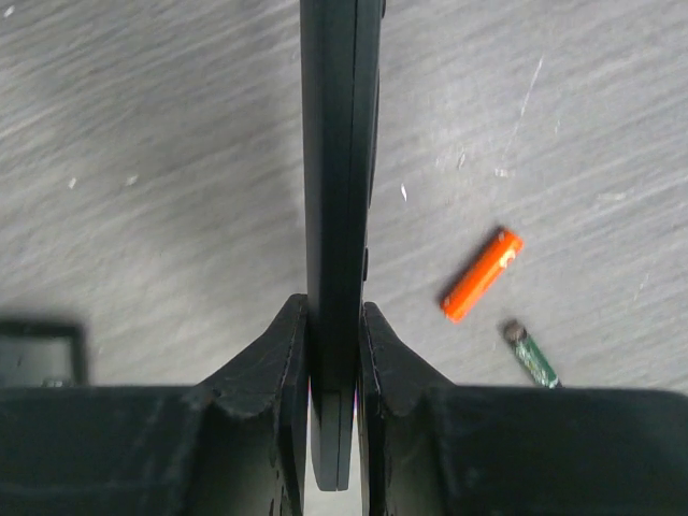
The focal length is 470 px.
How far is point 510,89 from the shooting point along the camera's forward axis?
0.572 feet

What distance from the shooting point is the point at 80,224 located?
179mm

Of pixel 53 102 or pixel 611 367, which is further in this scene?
pixel 611 367

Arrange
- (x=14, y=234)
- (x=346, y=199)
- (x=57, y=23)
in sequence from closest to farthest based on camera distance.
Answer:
1. (x=346, y=199)
2. (x=57, y=23)
3. (x=14, y=234)

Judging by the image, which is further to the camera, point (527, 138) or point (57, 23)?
point (527, 138)

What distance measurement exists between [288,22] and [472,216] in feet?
0.332

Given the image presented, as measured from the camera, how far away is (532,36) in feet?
0.553

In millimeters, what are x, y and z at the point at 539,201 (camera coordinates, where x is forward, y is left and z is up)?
(190, -80, 23)

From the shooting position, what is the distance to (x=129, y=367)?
0.201 m

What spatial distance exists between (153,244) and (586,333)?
194 mm

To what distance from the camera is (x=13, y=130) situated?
0.166 metres

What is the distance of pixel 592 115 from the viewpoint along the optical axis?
18.0cm

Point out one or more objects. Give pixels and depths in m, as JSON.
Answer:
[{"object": "dark green battery", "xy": [530, 355], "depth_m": 0.207}, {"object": "orange battery", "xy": [481, 275], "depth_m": 0.191}, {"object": "table", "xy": [101, 161], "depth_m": 0.172}, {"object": "slim remote control", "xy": [340, 161], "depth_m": 0.080}]

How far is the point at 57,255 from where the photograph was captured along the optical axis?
182 millimetres

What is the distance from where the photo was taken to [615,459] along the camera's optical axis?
31mm

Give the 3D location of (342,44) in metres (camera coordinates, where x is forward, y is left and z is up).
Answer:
(0.070, 0.000, 0.032)

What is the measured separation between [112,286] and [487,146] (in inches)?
6.30

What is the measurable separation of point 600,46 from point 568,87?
1.8 centimetres
